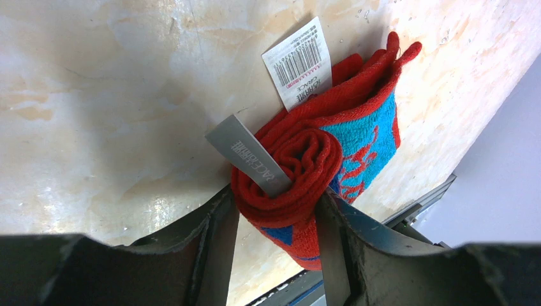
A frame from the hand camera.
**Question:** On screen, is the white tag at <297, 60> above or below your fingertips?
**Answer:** Above

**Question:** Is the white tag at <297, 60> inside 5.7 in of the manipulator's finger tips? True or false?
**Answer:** True

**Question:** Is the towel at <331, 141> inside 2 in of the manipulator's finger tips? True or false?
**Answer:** True

